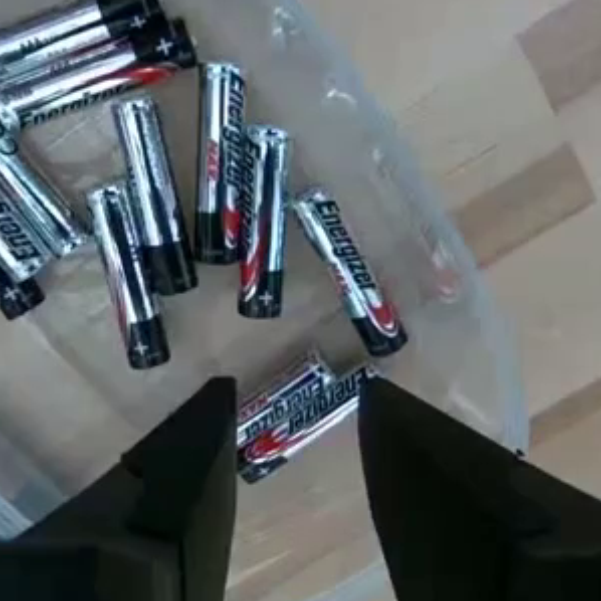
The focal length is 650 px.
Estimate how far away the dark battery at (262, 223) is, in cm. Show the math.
Actual size ≈ 4.4 cm
Opposite edges: (258, 318), (268, 128)
Apparent size = √((268 − 258)² + (318 − 128)²) = 190 px
Distance = focal length × actual size / apparent size = 650 × 4.4 / 190 = 15.1 cm
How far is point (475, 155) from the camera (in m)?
0.19
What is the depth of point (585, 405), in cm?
20.4
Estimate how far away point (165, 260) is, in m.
0.15
